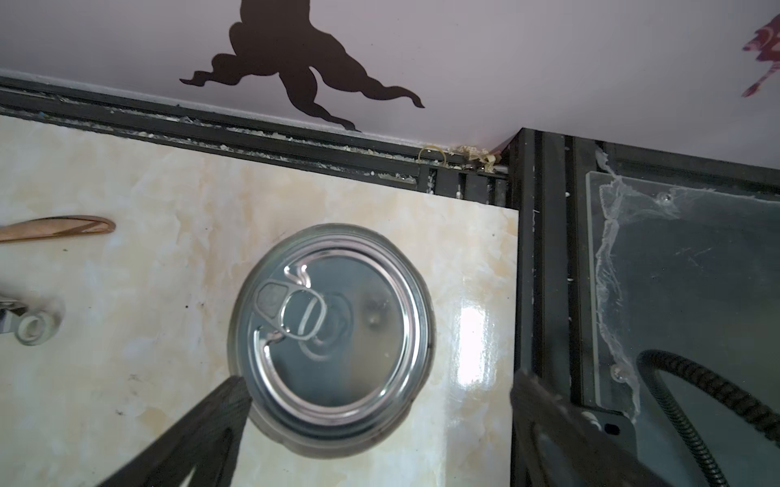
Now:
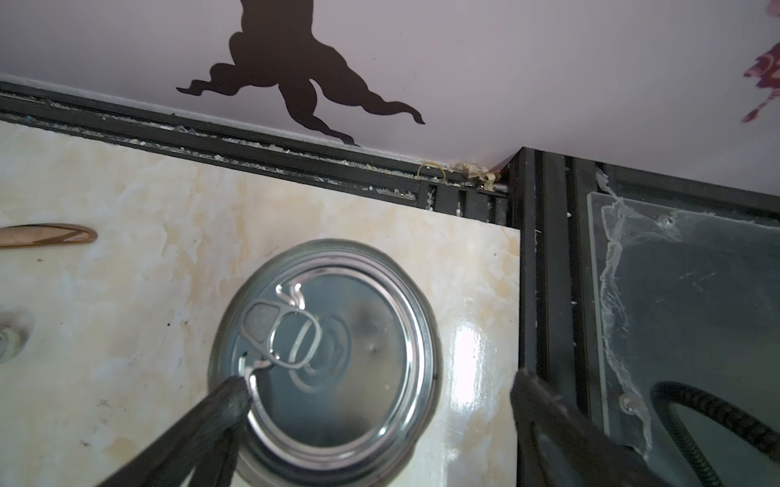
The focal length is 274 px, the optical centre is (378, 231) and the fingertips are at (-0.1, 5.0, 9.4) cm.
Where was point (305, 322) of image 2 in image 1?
[312, 299]
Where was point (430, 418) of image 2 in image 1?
[425, 381]
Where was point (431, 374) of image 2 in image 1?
[426, 343]
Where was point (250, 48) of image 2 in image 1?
[250, 38]
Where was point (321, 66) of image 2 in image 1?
[319, 54]
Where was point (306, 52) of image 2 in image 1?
[304, 40]
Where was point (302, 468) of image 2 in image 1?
[313, 424]
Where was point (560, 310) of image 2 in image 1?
[556, 286]
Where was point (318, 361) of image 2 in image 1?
[324, 333]
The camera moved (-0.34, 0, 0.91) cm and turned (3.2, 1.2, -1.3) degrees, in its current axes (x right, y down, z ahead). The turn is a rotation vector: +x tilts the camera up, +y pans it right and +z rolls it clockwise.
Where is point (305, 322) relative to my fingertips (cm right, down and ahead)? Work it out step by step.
Same point in image 1: (312, 299)
Lens distortion: small
With the camera's turn undone = (312, 299) rotated by (-3.2, -1.2, 1.3) degrees = (303, 314)
Disparity in y = 314 - 322 = -8 px, too small to triangulate
Estimated depth ≈ 10.8 cm
Right of the camera ≈ -2.9 cm
Down from the camera ≈ 3.4 cm
From the fingertips = (right, down, depth) - fingertips = (-2.9, 3.4, 10.8) - (-0.1, 5.0, 9.4) = (-2.8, -1.6, 1.4) cm
If I closed now, would that point be between the fingertips? no
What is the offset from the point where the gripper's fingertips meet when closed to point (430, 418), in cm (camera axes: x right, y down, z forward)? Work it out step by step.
Same point in image 1: (425, 381)
Lens distortion: small
With the camera's turn undone = (425, 381) rotated by (-3.2, -1.2, 1.3) degrees = (417, 402)
Disparity in y = 402 - 418 = -16 px
Pixels from centre = 402 - 231 = 171 px
Depth = (focal length · move down - pixels from centre · move ahead) / disparity = (274 · 0 - 171 · 0.91) / (-16) = (0 - 155.61) / (-16) = -155.61 / (-16) = 9.7 cm
Right of the camera ≈ 1.9 cm
Down from the camera ≈ 6.3 cm
From the fingertips = (right, down, depth) - fingertips = (1.9, 6.3, 9.7) - (-0.1, 5.0, 9.4) = (2.0, 1.3, 0.3) cm
If I closed now, would that point be between the fingertips? maybe
